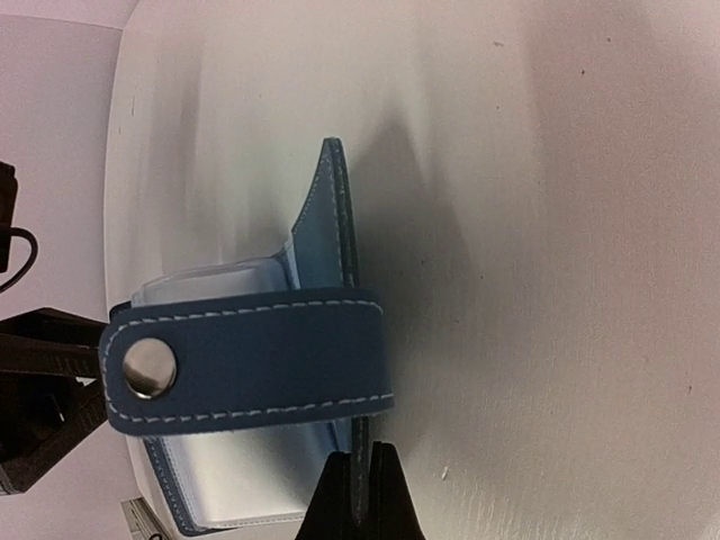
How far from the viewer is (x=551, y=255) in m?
0.083

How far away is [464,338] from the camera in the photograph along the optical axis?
101mm

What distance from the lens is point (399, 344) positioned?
0.116m

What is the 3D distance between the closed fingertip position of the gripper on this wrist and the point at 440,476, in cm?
3.3

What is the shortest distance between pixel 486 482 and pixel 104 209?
0.539 metres

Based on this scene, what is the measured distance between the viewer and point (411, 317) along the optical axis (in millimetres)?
113

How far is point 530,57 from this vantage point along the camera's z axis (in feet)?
0.265

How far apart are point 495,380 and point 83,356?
0.141 meters

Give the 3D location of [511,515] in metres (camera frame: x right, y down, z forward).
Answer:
(0.046, 0.070, 0.090)

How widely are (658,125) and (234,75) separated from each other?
18.9 cm

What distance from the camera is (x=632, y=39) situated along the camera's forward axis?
62 mm

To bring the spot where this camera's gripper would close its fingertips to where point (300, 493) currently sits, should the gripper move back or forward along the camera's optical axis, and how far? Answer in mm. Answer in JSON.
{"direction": "forward", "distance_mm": 20}

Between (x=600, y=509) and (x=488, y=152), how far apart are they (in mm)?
98

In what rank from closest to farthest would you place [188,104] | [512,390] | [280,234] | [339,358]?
[339,358], [512,390], [280,234], [188,104]

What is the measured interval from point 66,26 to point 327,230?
0.634 m

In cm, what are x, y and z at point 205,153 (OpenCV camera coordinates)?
(-8.4, -6.7, 20.4)

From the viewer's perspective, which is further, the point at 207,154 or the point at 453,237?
the point at 207,154

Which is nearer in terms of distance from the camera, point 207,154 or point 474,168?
point 474,168

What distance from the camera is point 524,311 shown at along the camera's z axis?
0.290 ft

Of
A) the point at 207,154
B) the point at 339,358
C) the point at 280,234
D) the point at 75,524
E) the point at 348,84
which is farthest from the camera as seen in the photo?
the point at 75,524

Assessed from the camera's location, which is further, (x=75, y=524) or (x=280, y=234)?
(x=75, y=524)

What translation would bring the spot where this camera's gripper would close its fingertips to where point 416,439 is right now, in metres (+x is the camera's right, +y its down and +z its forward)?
(0.021, 0.001, 0.019)

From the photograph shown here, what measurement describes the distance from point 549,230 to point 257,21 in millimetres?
172

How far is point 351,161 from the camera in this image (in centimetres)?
12.6

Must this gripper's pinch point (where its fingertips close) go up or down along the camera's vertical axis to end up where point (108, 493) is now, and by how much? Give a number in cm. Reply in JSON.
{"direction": "down", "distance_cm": 29.8}

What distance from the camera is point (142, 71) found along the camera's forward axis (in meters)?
0.322

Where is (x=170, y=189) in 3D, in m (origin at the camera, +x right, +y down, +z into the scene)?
(-0.127, -0.057, 0.246)
